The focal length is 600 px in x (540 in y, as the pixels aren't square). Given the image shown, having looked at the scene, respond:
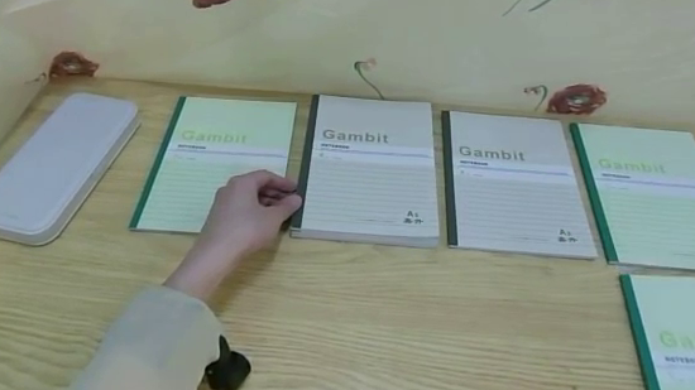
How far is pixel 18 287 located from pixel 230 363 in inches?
8.83

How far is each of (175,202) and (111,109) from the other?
0.163 metres

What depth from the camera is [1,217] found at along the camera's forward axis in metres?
0.604

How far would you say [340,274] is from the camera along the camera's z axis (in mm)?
592

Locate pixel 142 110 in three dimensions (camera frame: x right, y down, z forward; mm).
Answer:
(-250, -113, 719)

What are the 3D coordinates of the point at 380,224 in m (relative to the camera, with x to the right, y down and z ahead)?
(0.033, 0.031, 0.610)

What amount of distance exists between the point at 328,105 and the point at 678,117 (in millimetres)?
431

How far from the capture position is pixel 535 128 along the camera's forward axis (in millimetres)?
721

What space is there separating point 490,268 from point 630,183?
20.6 centimetres

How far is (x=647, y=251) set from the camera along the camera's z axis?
611 mm

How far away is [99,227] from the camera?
61.6 cm

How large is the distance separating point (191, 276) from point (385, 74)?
1.194 ft

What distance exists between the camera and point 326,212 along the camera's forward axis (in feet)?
2.016

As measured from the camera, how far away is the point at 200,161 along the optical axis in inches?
26.35

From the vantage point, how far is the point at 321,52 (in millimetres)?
685

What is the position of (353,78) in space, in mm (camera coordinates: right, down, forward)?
(7, -159, 724)

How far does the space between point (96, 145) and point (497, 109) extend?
1.551 ft

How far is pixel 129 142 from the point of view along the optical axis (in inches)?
26.57
